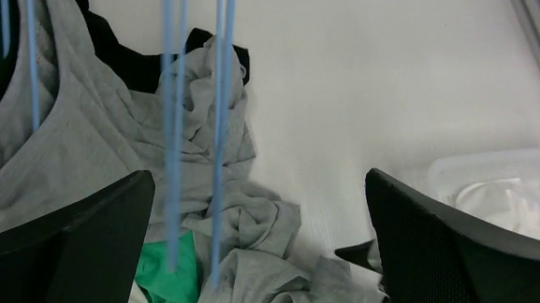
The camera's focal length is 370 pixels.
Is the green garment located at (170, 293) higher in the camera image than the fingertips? No.
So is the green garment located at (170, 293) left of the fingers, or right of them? Confirmed: left.
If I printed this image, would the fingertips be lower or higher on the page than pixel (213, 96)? In the image, the fingertips appear lower than pixel (213, 96).
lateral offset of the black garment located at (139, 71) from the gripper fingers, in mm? About 168 millimeters left, I think.
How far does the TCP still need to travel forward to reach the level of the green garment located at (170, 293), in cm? It's 4.7 centimeters.
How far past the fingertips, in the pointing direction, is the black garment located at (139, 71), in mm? Looks like 320 millimeters.
